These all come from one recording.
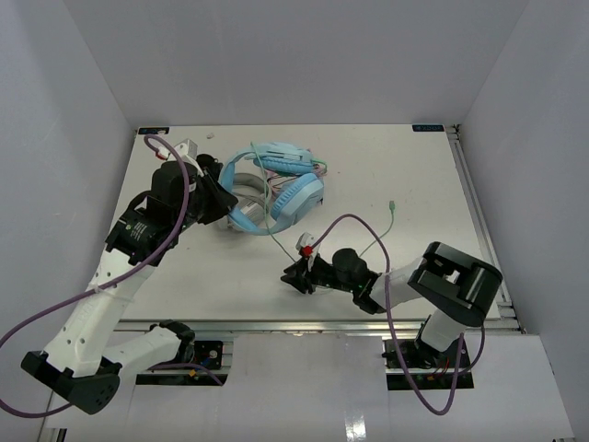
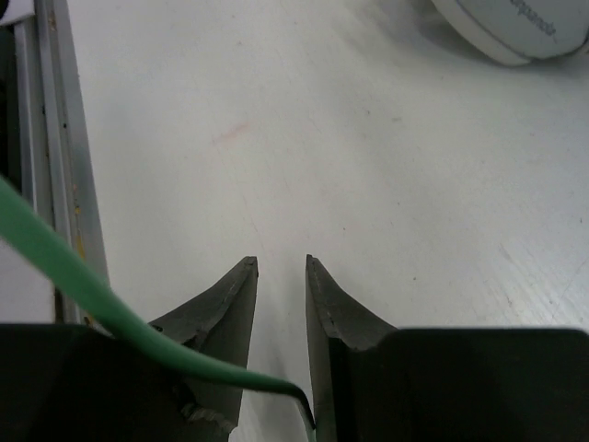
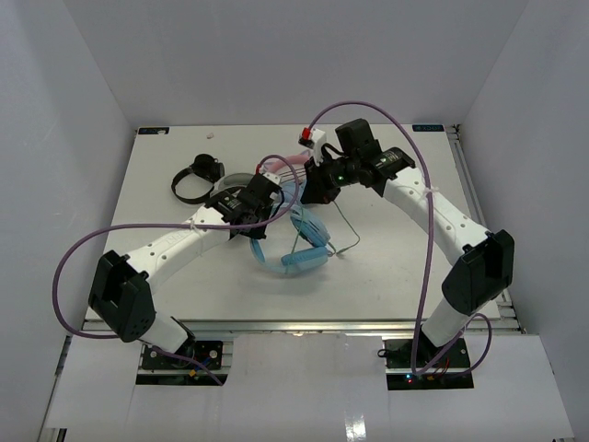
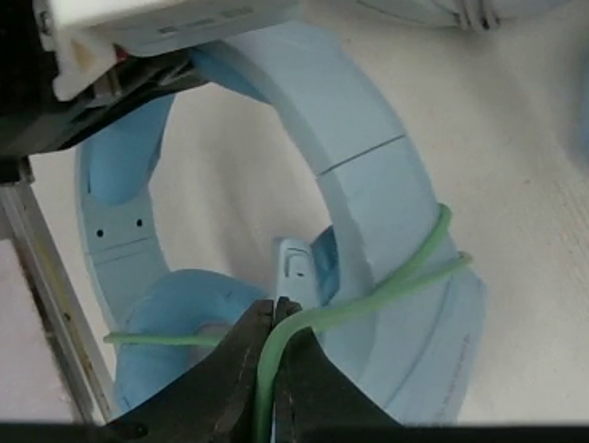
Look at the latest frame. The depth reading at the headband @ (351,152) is 19.8 cm.
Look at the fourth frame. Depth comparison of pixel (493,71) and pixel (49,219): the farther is pixel (49,219).
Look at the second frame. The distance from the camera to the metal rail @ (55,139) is 29.2 cm.
